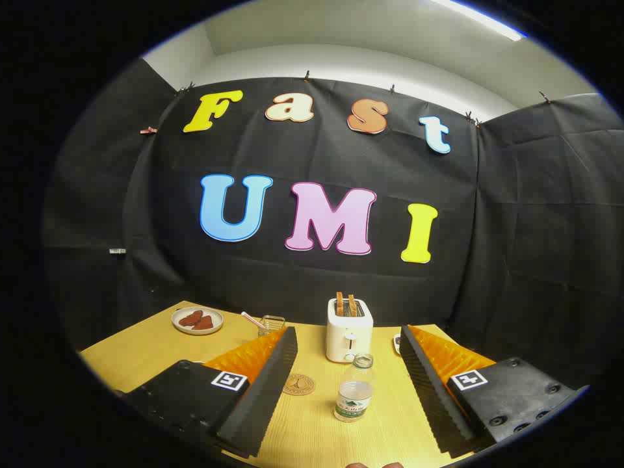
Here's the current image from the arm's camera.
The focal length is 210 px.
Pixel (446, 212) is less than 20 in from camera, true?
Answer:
No.
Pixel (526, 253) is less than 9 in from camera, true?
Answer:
No.
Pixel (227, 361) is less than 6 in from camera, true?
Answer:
Yes.
